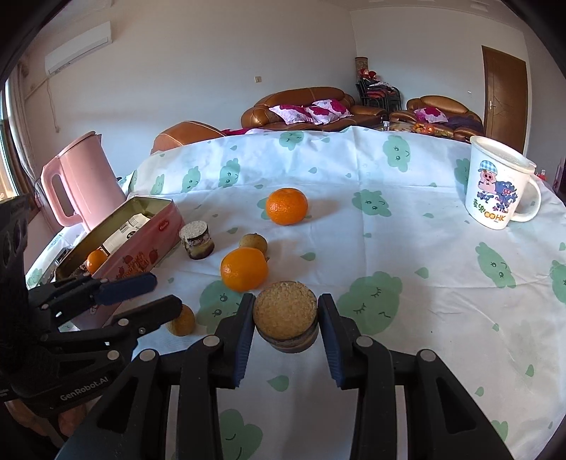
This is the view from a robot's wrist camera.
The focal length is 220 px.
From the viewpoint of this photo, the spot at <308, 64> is 250.2 centimeters away.
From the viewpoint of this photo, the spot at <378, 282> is 16.1 centimeters away.
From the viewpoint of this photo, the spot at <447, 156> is 24.9 centimeters away.
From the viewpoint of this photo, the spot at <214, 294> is 18.1 centimeters away.
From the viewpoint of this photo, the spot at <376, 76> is 286.9 centimeters away.
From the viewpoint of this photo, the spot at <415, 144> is 26.8 centimeters away.
